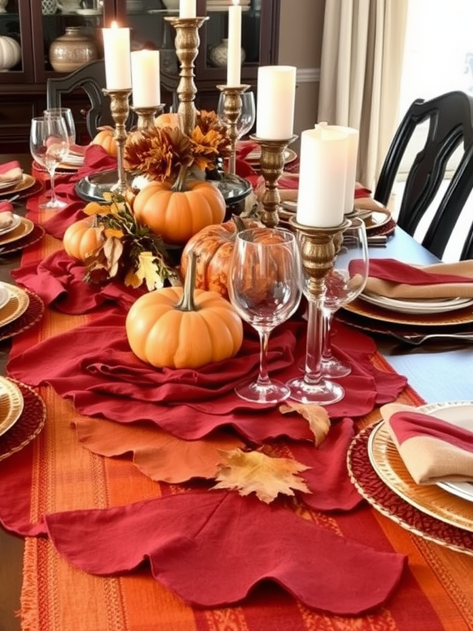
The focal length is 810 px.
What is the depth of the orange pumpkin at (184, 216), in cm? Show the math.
Endpoints: (132, 211), (225, 211)
True span ~ 15.3 cm
Span in the image = 225 - 132 = 93 px
Depth = focal length * true span / span in the image = 810 * 15.3 / 93 = 133.3 cm
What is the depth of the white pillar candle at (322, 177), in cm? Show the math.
Endpoints: (325, 127), (319, 228)
True span ~ 11.7 cm
Span in the image = sqrt((325 - 319)**2 + (228 - 127)**2) = 101 px
Depth = focal length * true span / span in the image = 810 * 11.7 / 101 = 93.8 cm
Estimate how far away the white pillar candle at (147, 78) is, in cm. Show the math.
Endpoints: (145, 49), (147, 108)
True span ~ 11.4 cm
Span in the image = sqrt((147 - 145)**2 + (108 - 49)**2) = 59 px
Depth = focal length * true span / span in the image = 810 * 11.4 / 59 = 156.5 cm
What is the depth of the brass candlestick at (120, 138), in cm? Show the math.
Endpoints: (112, 89), (124, 190)
True span ~ 19.5 cm
Span in the image = sqrt((124 - 112)**2 + (190 - 89)**2) = 102 px
Depth = focal length * true span / span in the image = 810 * 19.5 / 102 = 154.9 cm
